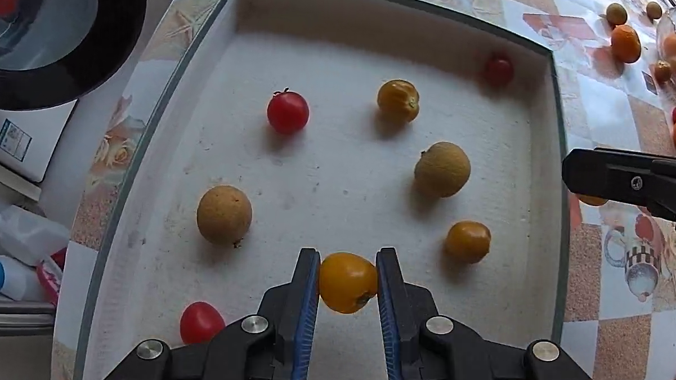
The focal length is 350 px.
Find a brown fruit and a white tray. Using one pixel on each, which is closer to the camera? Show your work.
Brown fruit: at (224, 210), depth ≈ 14.1 cm
White tray: at (331, 187), depth ≈ 17.4 cm
Comparison: 14.1 < 17.4
Closer: brown fruit
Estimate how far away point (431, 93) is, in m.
0.203
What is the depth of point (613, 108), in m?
0.226
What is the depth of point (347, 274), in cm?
11.2
